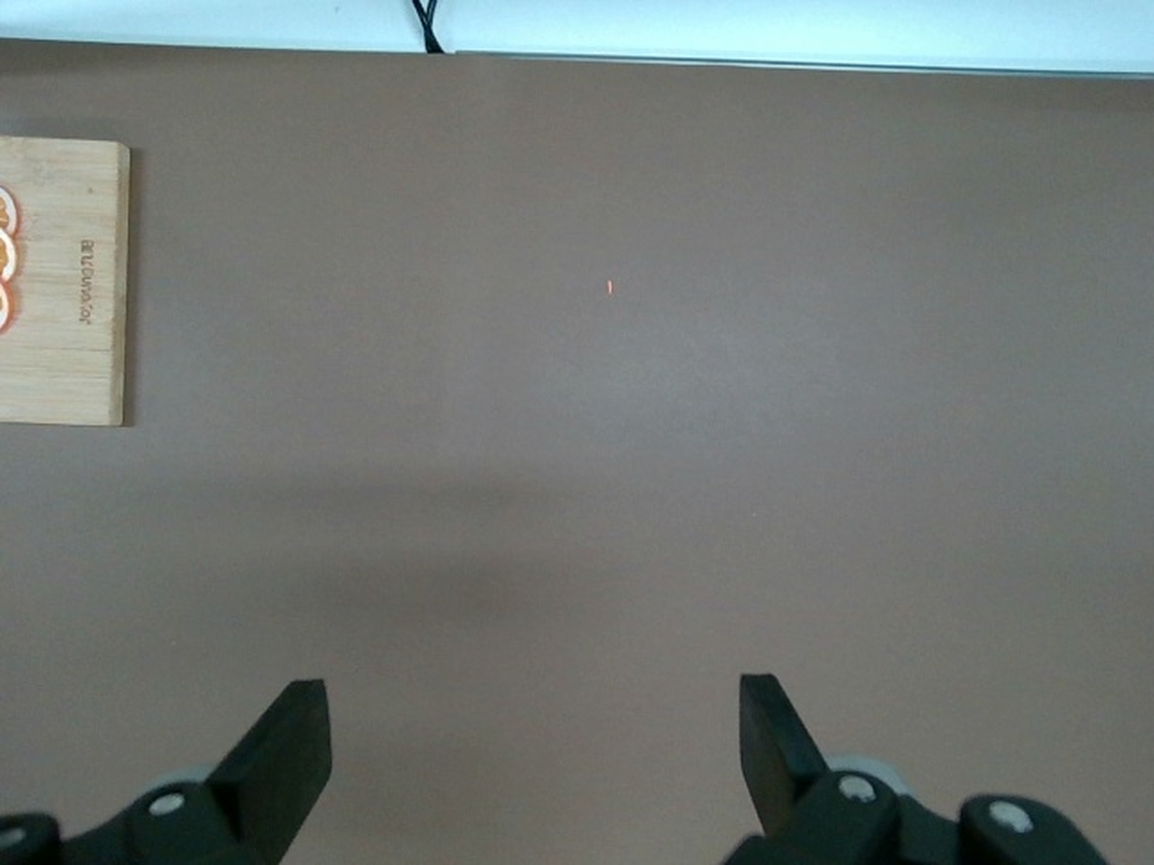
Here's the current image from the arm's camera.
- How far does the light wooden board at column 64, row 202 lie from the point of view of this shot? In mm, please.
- 574 mm
